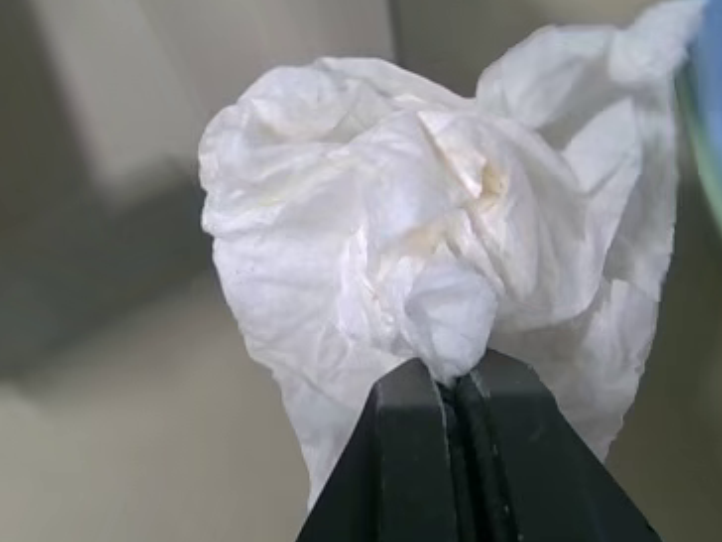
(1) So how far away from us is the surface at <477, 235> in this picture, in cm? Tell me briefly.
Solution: The depth of the surface at <477, 235> is 10 cm.
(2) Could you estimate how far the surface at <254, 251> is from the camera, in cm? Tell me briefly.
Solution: The surface at <254, 251> sits 11 cm from the camera.
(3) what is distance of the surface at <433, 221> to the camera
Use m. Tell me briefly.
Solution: From the viewpoint of this photo, the surface at <433, 221> is 0.10 m away.
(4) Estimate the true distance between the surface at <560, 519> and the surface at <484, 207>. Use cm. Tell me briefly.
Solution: The distance of the surface at <560, 519> from the surface at <484, 207> is about 5 cm.
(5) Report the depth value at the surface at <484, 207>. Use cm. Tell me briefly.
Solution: The estimated depth of the surface at <484, 207> from the camera is 10 cm.
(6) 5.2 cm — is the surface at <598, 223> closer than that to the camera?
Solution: no
